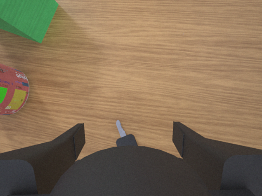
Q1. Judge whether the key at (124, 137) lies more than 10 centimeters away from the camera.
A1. Yes

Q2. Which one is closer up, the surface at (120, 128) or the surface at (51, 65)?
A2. The surface at (120, 128)

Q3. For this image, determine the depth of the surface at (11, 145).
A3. Approximately 20.9 centimeters

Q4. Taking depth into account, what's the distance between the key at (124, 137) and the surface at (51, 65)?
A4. Approximately 14.0 centimeters

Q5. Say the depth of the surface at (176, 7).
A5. Approximately 19.4 centimeters

